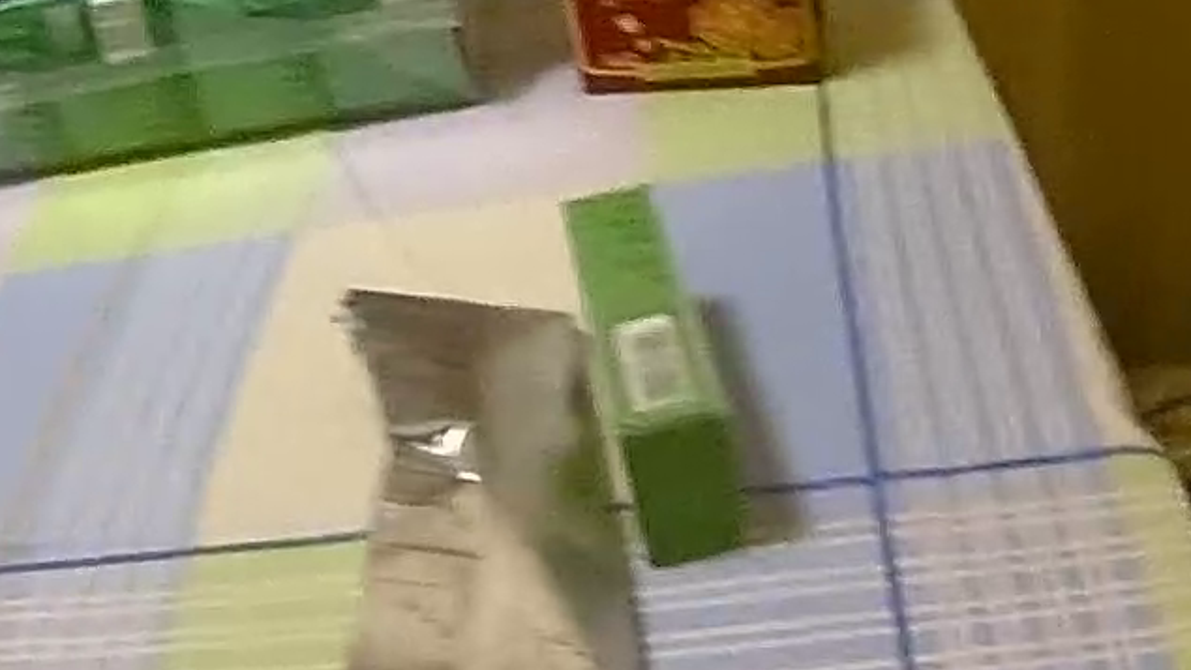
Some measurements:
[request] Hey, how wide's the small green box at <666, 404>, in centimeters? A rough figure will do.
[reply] Around 3 centimeters.
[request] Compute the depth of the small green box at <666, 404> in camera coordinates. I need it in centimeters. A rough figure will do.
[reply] Around 38 centimeters.
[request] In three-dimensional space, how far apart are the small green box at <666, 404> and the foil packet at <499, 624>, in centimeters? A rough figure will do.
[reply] Around 7 centimeters.
